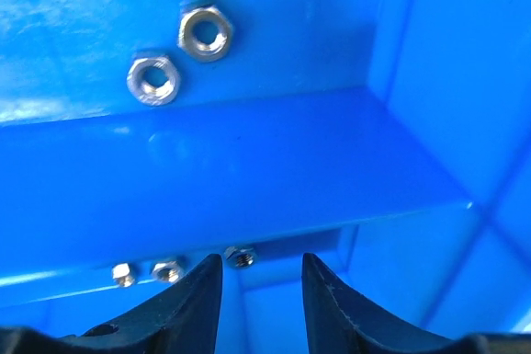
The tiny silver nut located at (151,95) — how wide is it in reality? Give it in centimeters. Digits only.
1.5
